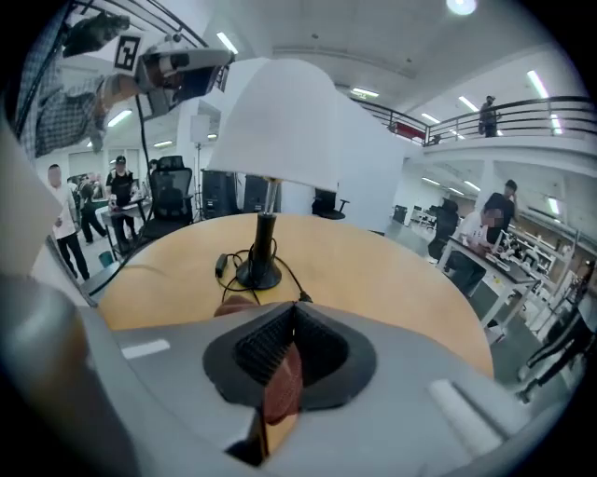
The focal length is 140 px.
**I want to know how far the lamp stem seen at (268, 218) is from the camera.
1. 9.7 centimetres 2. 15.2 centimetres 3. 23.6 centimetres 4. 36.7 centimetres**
3

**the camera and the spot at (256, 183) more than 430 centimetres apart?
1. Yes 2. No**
2

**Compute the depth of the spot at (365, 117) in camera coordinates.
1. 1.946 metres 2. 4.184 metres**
1

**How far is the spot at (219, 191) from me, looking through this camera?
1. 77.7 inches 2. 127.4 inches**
1

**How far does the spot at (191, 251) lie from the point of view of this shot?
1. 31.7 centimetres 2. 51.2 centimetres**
1

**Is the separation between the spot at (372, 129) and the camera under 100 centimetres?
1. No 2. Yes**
1

